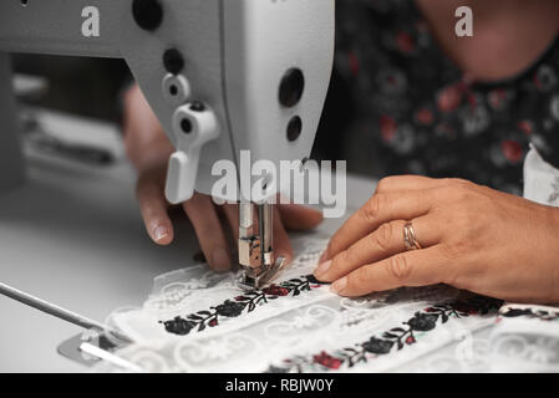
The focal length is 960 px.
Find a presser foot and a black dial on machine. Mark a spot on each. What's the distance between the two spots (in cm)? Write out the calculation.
Presser foot: pixel (260, 276), depth: about 57.3 cm
Black dial on machine: pixel (291, 87), depth: about 51.8 cm
Difference in the image plane: about 10.8 cm
Depth difference = 57.3 - 51.8 = 5.5 cm
Distance = sqrt(difference in the image plane^2 + depth difference^2) = sqrt(10.8^2 + 5.5^2) = 12.1 cm
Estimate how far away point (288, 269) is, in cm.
60.2
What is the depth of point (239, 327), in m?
0.53
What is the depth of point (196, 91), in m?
0.52
